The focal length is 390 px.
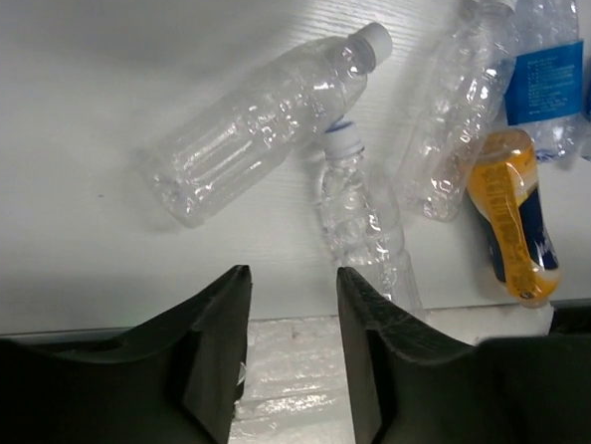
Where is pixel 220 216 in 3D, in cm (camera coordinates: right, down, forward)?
(-6.3, -0.4, 32.7)

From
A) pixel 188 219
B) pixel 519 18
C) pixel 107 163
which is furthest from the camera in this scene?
pixel 519 18

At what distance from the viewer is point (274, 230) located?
346mm

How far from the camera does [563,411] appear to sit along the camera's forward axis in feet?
0.096

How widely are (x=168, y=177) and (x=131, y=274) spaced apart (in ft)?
0.346

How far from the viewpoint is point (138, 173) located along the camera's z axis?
298 mm

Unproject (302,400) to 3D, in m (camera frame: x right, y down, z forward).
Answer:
(0.008, 0.189, 0.406)

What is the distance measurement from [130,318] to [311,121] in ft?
0.713

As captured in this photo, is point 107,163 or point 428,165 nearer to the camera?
point 107,163

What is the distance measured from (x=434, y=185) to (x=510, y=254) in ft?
0.399

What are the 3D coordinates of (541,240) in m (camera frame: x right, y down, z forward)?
(0.242, 0.018, 0.372)

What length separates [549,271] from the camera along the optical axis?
1.261 feet

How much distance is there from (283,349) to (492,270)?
26.0 centimetres

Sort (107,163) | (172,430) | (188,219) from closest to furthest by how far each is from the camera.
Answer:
(172,430), (188,219), (107,163)

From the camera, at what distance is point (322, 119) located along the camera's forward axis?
0.290 meters

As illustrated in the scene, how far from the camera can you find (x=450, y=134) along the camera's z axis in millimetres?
346

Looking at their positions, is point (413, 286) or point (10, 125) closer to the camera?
point (10, 125)

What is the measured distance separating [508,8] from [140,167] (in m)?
0.327

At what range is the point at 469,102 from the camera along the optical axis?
0.346 m

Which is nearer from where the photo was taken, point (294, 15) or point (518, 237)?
point (294, 15)

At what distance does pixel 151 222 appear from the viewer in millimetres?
311

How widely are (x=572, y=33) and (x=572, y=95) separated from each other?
53mm

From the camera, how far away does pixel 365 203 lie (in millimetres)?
364
